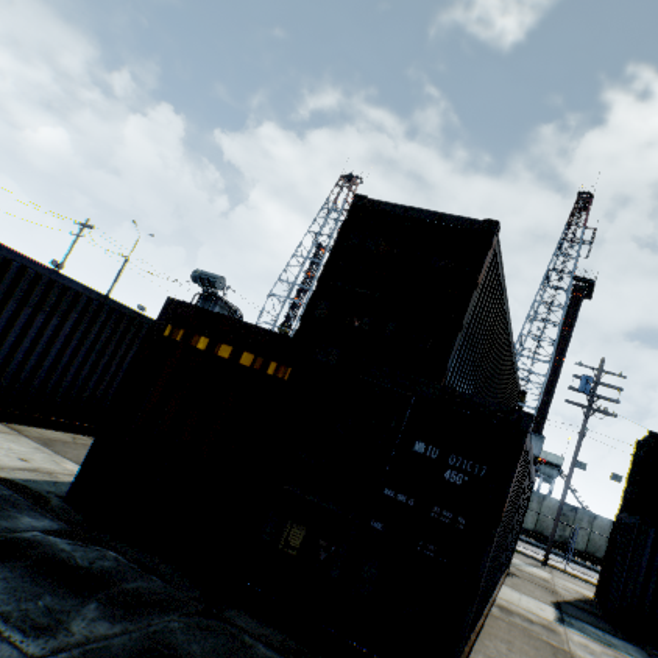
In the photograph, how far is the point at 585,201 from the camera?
169ft

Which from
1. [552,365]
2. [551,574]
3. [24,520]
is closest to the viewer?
[24,520]

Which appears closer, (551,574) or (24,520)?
(24,520)

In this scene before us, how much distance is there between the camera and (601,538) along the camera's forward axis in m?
33.6

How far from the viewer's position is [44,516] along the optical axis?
6.24 m

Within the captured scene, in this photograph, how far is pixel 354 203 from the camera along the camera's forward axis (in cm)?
872

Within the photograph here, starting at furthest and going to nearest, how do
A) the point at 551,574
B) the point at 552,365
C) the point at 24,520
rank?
the point at 552,365, the point at 551,574, the point at 24,520

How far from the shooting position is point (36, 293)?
33.6 ft

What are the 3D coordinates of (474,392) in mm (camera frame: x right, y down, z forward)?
(3025, 1297, 9931)

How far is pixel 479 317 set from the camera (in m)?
8.51

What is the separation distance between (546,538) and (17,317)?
36.6 m

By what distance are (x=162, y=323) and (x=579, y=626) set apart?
1142 centimetres

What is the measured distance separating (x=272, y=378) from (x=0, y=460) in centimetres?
440

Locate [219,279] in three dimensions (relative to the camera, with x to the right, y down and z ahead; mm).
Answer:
(-5584, -2572, 27160)

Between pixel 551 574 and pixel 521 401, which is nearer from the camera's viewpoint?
pixel 551 574

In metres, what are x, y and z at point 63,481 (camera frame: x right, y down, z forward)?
(-3.86, 2.25, 7.92)

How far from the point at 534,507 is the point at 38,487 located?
3652cm

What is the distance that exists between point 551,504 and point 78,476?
36.6m

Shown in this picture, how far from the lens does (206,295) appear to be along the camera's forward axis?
91.5 ft

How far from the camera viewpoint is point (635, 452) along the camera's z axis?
691 inches

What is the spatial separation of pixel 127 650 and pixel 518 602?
10.1 m

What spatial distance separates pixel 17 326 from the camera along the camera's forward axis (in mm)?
10107
